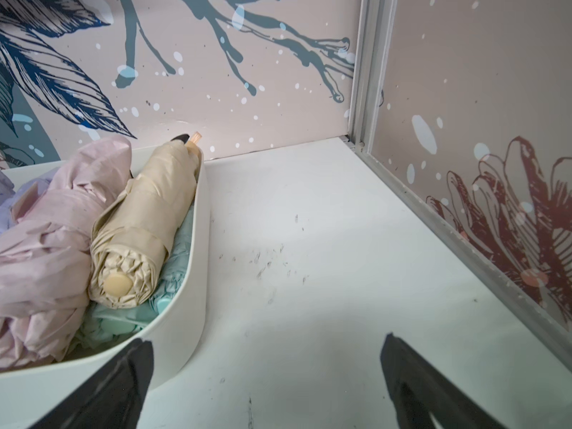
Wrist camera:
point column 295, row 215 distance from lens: 31.0 centimetres
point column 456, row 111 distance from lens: 31.3 centimetres
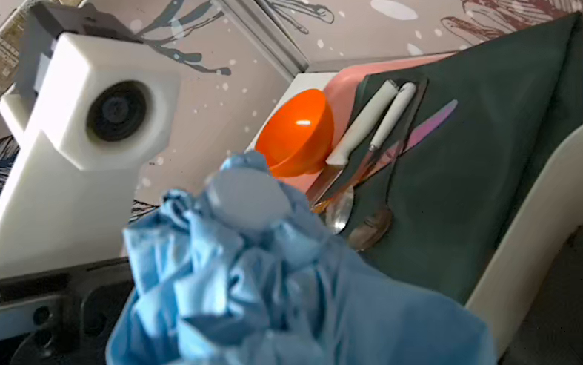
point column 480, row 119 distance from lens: 46.0 centimetres
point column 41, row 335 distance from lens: 15.6 centimetres
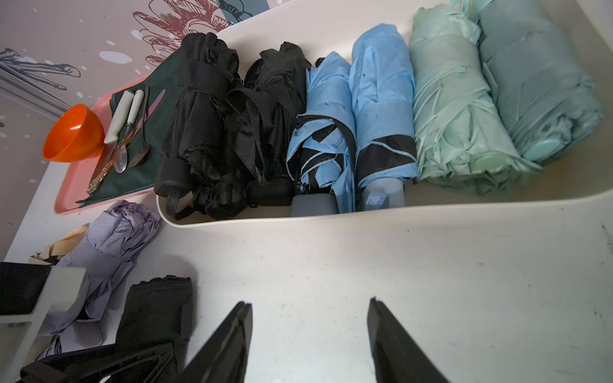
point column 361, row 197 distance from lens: 19.3 centimetres
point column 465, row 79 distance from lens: 17.2 centimetres
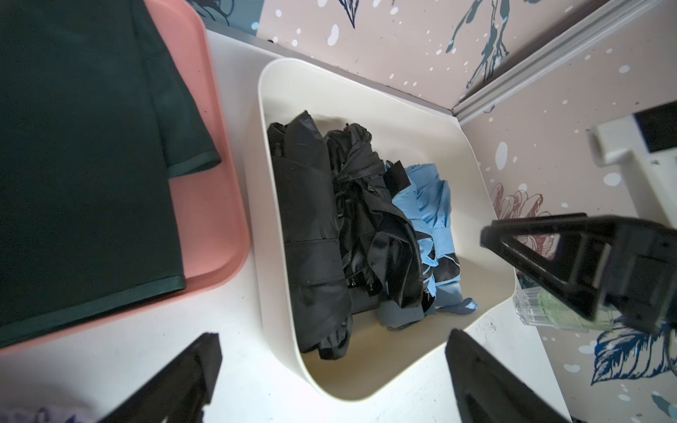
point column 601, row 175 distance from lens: 47.7 centimetres
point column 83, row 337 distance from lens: 14.1 centimetres
